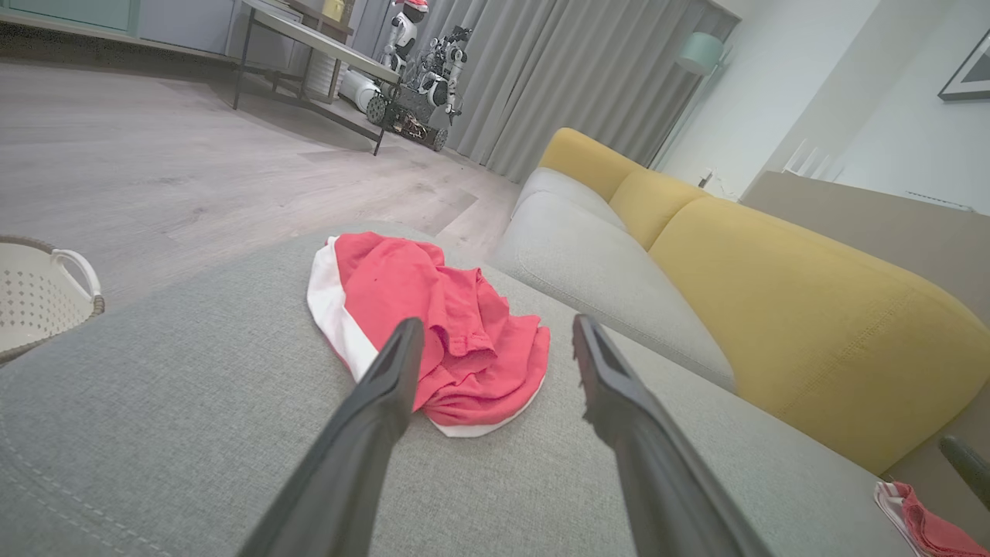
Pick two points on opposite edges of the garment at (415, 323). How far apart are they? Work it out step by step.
True span ≈ 22.1 cm
Edge pixels: (313, 262), (534, 395)
Apparent span = √((534 - 313)² + (395 - 262)²) = 258 px
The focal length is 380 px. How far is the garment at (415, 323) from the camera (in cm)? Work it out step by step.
Distance from the camera = focal length × true span / apparent span = 380 × 22.1 / 258 = 32.6 cm
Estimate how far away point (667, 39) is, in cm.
324.3
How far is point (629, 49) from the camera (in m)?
3.311
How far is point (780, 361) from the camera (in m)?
0.759
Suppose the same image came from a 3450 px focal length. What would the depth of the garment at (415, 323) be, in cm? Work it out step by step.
Distance from the camera = focal length × true span / apparent span = 3450 × 22.1 / 258 = 295.5 cm
